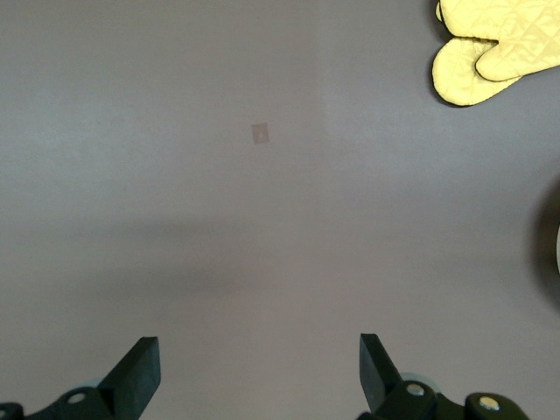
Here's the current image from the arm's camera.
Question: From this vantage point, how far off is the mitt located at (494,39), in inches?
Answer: 18.6 in

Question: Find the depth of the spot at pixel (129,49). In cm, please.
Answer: 51.4 cm

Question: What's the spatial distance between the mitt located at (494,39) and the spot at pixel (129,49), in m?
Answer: 0.533 m

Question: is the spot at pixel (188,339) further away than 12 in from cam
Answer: yes

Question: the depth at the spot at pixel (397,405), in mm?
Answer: 97 mm

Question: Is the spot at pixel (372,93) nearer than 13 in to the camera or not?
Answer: no

